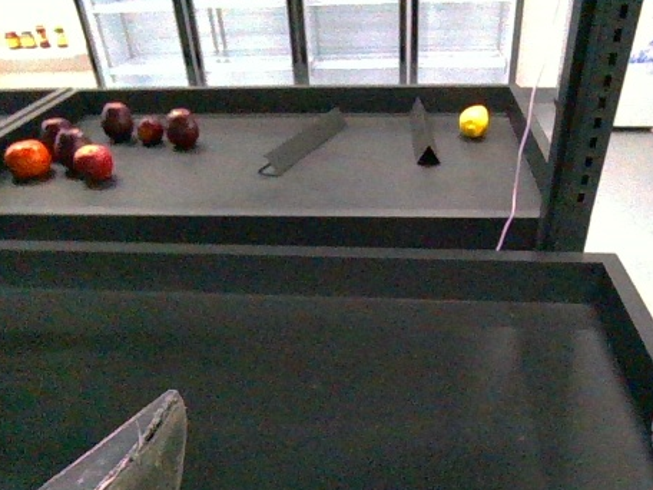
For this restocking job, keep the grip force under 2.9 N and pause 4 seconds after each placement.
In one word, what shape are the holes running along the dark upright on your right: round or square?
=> Round
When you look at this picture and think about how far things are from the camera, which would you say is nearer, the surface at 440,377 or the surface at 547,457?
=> surface at 547,457
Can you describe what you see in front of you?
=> I see a mostly bare store-like display with wide dark shelves. Some red and dark purple fruit is grouped on the left of the upper shelf, with two dark divider-like pieces further along and a yellow fruit on the right. Behind it are pale, brightly lit shelves, with a few small jars or bottles at the far left.
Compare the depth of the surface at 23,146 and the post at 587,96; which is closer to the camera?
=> post at 587,96
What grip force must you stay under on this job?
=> 2.9 N
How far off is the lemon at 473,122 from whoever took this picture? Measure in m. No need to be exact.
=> 1.32
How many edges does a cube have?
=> 12 edges
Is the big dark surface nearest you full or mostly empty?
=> Mostly empty
